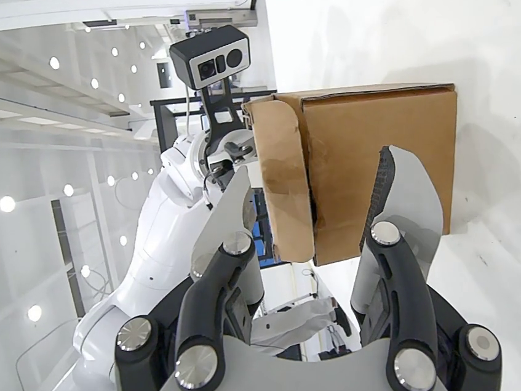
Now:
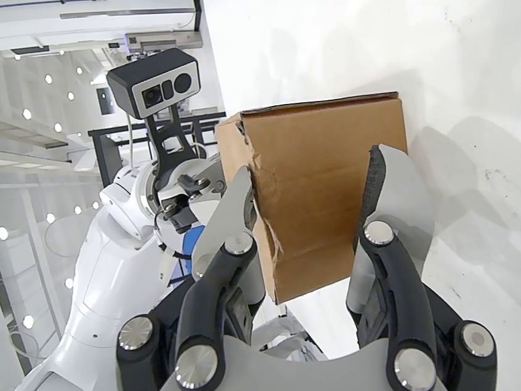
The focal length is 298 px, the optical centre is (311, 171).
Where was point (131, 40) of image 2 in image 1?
[191, 17]
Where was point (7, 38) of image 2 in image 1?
[79, 11]
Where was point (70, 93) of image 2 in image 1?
[133, 66]
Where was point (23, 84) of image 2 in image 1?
[92, 55]
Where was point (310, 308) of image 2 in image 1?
[342, 278]
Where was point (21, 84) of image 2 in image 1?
[90, 54]
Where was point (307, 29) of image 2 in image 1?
[363, 5]
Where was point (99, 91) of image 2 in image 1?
[159, 65]
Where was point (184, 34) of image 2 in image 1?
[240, 12]
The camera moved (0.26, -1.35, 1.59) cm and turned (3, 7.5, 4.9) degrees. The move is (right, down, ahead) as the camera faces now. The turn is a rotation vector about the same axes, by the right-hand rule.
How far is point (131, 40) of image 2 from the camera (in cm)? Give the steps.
In image 1: (191, 17)
Lens distortion: small
With the camera's turn undone = (191, 17) rotated by (-3, -7.5, -4.9) degrees = (134, 40)
Disparity in x = 134 - 131 = 3 px, too small to triangulate
Depth ≈ 380.6 cm
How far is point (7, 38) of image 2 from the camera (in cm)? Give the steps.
In image 1: (79, 11)
Lens distortion: too large to triangulate
Depth ≈ 313.8 cm
